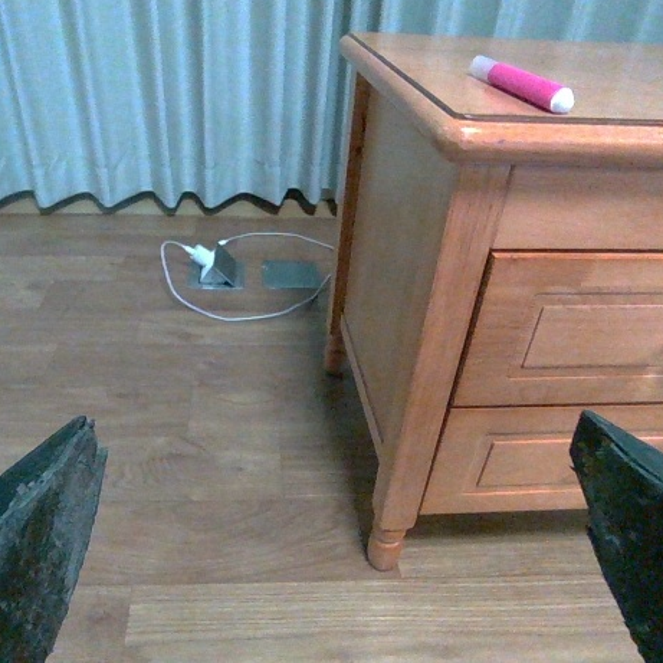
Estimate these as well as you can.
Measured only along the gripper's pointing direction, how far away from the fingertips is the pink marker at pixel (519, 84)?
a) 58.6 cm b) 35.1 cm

b

